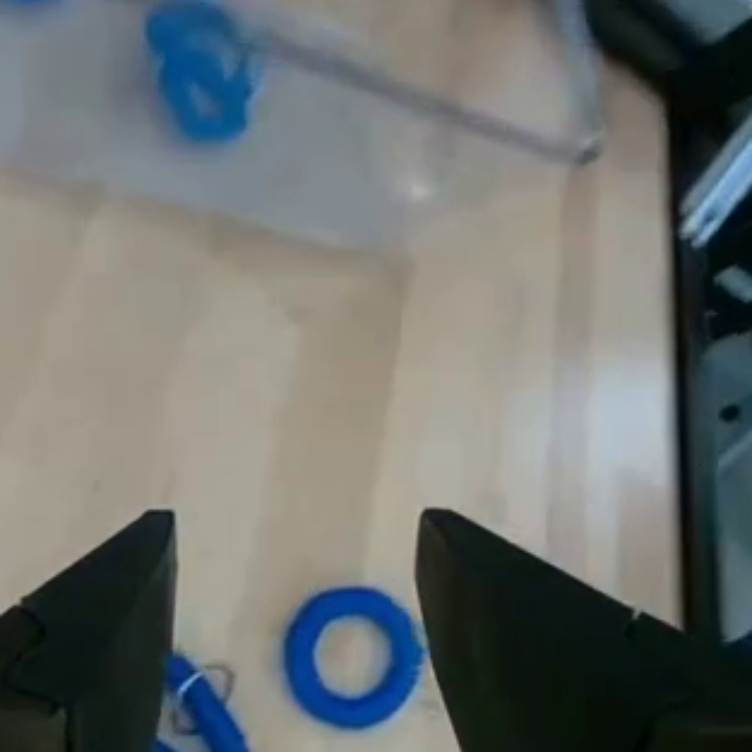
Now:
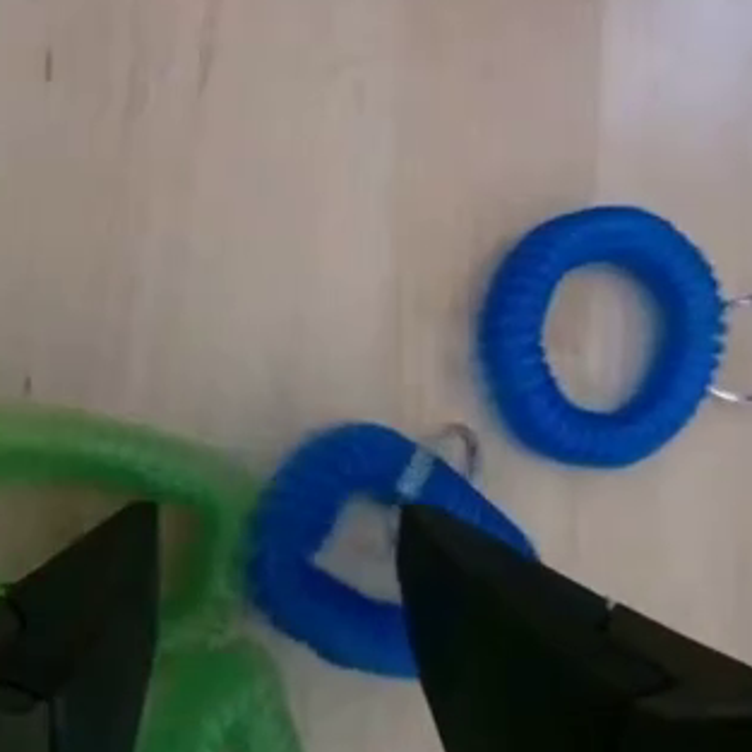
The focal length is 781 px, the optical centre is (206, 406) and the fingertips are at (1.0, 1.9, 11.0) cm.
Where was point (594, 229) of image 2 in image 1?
[351, 598]
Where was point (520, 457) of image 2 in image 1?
[299, 719]
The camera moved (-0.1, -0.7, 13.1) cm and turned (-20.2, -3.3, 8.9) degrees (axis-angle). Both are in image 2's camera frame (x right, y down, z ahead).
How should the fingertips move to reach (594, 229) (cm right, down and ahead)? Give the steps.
In image 1: (351, 598)
Lens distortion: small
Without the rotation = (351, 598) rotated by (20.2, 3.3, -8.9) degrees = (402, 292)
Parallax in x = 402 - 594 = -192 px
Pixels from centre = 402 - 206 = 196 px
Depth = (focal length * move right - pixels from centre * move ahead) / parallax = (781 * (-0.1) - 196 * 13.1) / (-192) = (-78.1 - 2567.6) / (-192) = -2645.7 / (-192) = 13.8 cm
Right of the camera = (x - centre x) * depth / focal length = (594 - 206) * 13.8 / 781 = 6.9 cm
Down from the camera = (y - centre y) * depth / focal length = (229 - 406) * 13.8 / 781 = -3.1 cm
From the fingertips = (right, down, depth) - fingertips = (6.9, -3.1, 13.8) - (1.0, 1.9, 11.0) = (5.9, -5.0, 2.8) cm
If I closed now, would that point be between the fingertips? no
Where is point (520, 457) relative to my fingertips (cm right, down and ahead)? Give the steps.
In image 1: (299, 719)
Lens distortion: small
Without the rotation = (299, 719) rotated by (20.2, 3.3, -8.9) degrees = (361, 411)
Parallax in x = 361 - 520 = -159 px
Pixels from centre = 361 - 206 = 155 px
Depth = (focal length * move right - pixels from centre * move ahead) / parallax = (781 * (-0.1) - 155 * 13.1) / (-159) = (-78.1 - 2030.5) / (-159) = -2108.6 / (-159) = 13.3 cm
Right of the camera = (x - centre x) * depth / focal length = (520 - 206) * 13.3 / 781 = 5.3 cm
Down from the camera = (y - centre y) * depth / focal length = (457 - 406) * 13.3 / 781 = 0.9 cm
From the fingertips = (right, down, depth) - fingertips = (5.3, 0.9, 13.3) - (1.0, 1.9, 11.0) = (4.3, -1.0, 2.3) cm
If I closed now, would that point be between the fingertips? no
